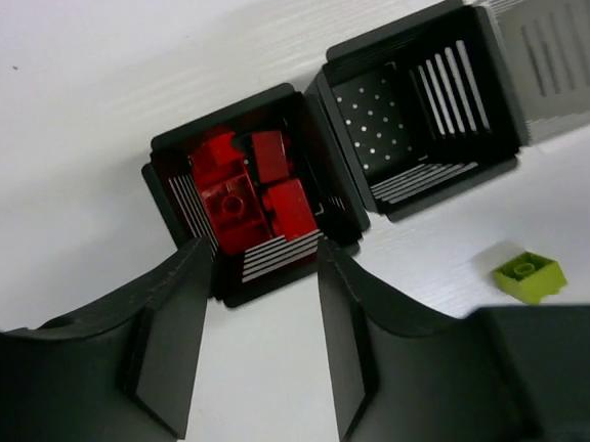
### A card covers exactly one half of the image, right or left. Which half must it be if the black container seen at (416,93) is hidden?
right

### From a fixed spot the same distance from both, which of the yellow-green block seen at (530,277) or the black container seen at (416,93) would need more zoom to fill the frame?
the yellow-green block

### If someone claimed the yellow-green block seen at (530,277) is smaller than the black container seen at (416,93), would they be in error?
no

